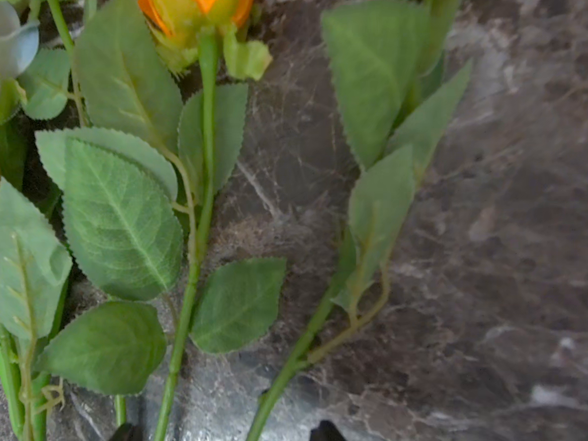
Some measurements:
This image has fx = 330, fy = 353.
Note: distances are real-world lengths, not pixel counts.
Euclidean distance point [353, 327] to point [340, 59] = 8.7 centimeters
Euclidean distance point [536, 132] to point [504, 325] = 6.1 centimeters
point [249, 140] depth estimate = 14.8 centimeters
point [536, 132] distance from lens = 13.6 centimeters
point [435, 345] observed depth = 13.3 centimeters
measured depth of point [353, 327] = 13.1 centimeters
more remote of point [340, 59] and point [96, 347] = point [96, 347]
